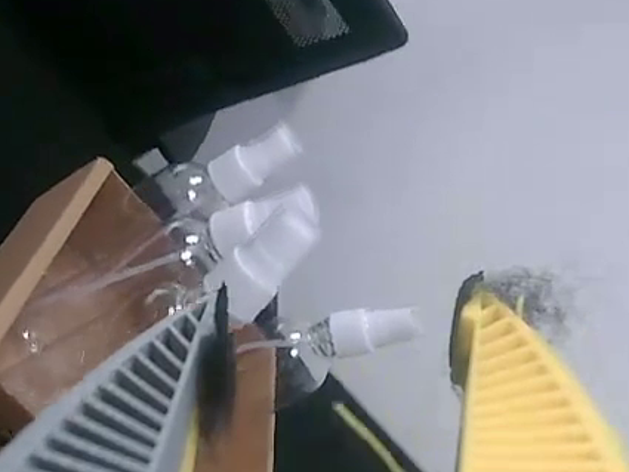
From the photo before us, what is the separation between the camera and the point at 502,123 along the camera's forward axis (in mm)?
1091

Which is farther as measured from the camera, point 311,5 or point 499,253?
point 499,253

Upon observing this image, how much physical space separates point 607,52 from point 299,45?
642 millimetres

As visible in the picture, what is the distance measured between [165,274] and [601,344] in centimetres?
82.5

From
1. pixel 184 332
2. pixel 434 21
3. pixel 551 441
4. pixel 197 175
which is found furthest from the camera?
pixel 434 21

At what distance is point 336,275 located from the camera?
1.289 metres

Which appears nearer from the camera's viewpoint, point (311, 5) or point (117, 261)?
point (117, 261)

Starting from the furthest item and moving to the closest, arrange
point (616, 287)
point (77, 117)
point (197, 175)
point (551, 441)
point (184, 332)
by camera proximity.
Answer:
1. point (616, 287)
2. point (77, 117)
3. point (197, 175)
4. point (184, 332)
5. point (551, 441)

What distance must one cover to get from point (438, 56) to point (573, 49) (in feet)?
0.732

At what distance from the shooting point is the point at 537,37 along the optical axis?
1060 mm

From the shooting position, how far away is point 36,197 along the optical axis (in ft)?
1.180

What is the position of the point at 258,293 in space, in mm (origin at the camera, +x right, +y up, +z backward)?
(-19, -20, -233)

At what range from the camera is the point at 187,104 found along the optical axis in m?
0.625

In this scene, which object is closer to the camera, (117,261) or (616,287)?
(117,261)

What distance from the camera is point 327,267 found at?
1309 millimetres

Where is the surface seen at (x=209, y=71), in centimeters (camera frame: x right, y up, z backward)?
(-9.3, 14.5, -58.7)

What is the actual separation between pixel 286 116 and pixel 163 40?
89.3 cm

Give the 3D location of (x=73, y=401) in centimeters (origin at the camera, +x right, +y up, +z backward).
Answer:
(-3.3, -2.3, -9.3)

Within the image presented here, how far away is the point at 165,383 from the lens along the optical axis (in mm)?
104

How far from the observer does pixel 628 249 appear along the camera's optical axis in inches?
37.33

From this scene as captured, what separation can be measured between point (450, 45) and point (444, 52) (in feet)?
0.053

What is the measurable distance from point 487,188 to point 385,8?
65.5 cm

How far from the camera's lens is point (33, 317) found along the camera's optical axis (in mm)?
308
